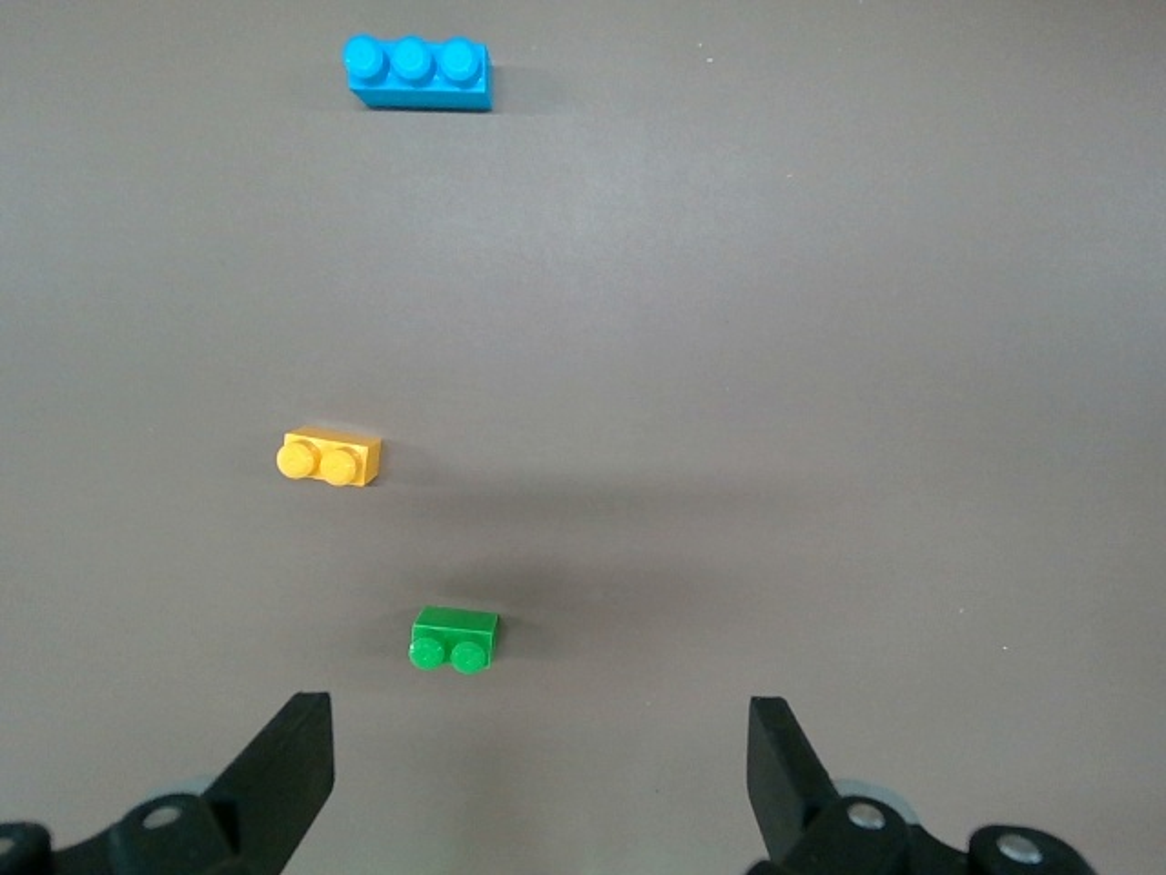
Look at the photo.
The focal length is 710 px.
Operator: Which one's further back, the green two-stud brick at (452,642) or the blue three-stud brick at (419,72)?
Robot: The green two-stud brick.
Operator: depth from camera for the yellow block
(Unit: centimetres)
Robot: 51.4 centimeters.
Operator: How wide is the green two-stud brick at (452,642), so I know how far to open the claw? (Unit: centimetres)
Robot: 6.7 centimeters.
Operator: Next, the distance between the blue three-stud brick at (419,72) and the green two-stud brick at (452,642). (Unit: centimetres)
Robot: 40.6 centimeters.
